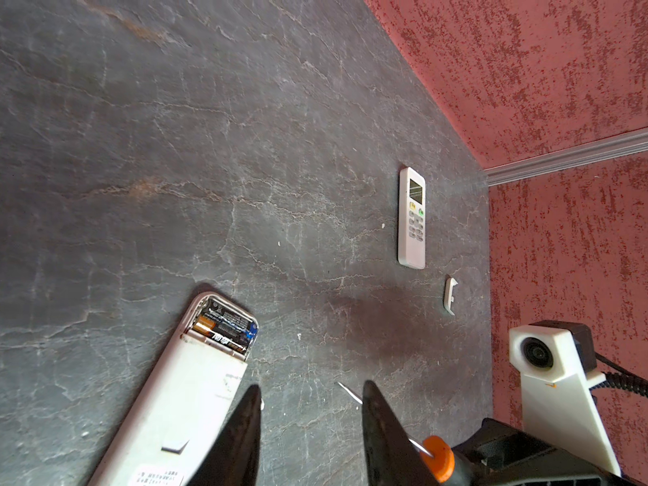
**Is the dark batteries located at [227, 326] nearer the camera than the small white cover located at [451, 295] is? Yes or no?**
Yes.

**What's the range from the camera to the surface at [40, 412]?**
13 centimetres.

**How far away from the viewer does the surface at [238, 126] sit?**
22 centimetres.

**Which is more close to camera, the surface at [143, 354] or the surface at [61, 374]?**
The surface at [61, 374].

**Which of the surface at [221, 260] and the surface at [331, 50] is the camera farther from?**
The surface at [331, 50].

